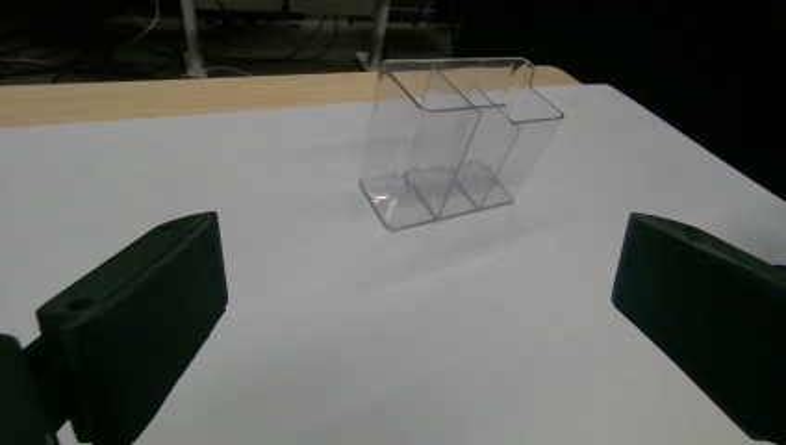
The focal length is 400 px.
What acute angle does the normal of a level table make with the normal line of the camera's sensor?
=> 45°
